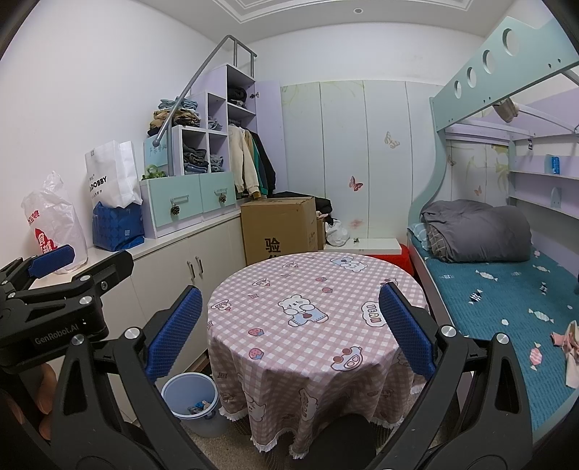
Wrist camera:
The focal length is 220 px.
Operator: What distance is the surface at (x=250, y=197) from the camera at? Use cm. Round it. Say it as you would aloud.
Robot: one hundred seventy-six centimetres
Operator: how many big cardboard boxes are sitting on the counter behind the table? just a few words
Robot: one big box
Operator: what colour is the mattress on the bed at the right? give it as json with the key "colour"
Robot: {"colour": "teal"}
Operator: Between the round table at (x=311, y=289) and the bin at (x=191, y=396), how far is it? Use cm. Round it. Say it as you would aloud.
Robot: seventy-nine centimetres
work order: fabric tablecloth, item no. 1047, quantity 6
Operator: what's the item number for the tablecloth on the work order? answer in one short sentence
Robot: the tablecloth's item number is 1047.
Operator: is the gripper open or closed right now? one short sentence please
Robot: the gripper is open.
